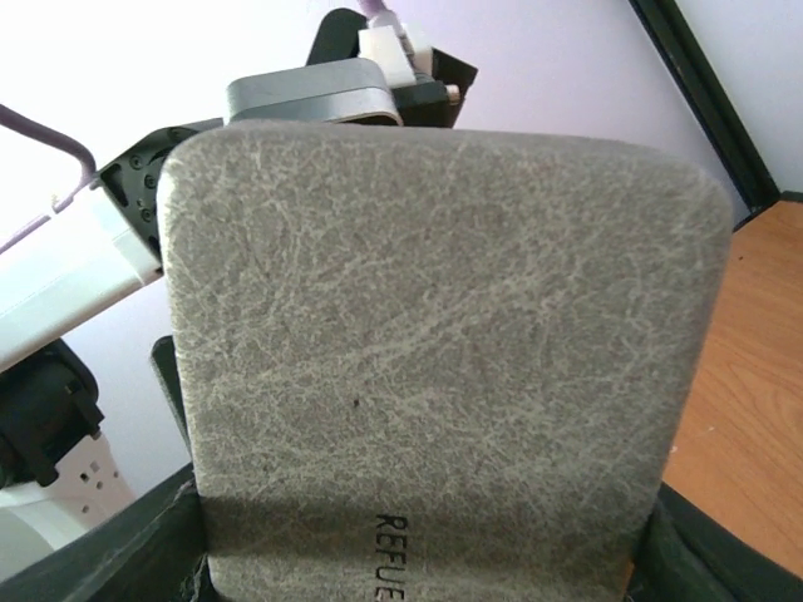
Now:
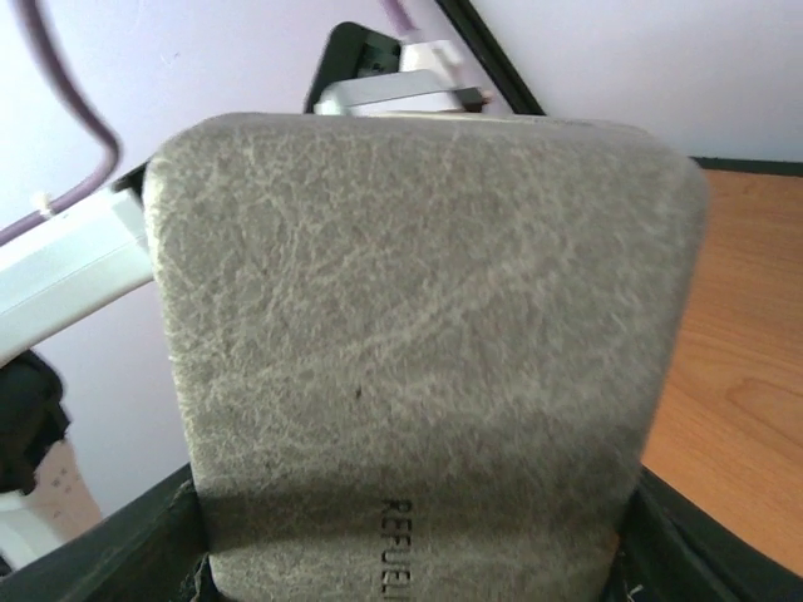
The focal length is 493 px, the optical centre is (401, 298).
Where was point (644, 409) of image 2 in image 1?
moved
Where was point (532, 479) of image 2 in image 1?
moved
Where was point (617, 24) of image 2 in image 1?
out of view
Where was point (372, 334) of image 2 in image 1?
moved
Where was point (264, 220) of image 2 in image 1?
moved
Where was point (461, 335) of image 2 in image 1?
moved
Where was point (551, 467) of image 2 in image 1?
moved
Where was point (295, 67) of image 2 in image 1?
hidden
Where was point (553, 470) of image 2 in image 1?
moved
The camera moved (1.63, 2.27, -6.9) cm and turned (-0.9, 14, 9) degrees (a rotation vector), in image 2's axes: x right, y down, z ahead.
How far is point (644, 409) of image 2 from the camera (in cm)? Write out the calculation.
Match in image 1: it moved, so can't triangulate
Depth by eye ≈ 6.5 cm
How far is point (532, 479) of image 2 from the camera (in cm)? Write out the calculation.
Match in image 1: it moved, so can't triangulate
Depth by eye ≈ 6.8 cm
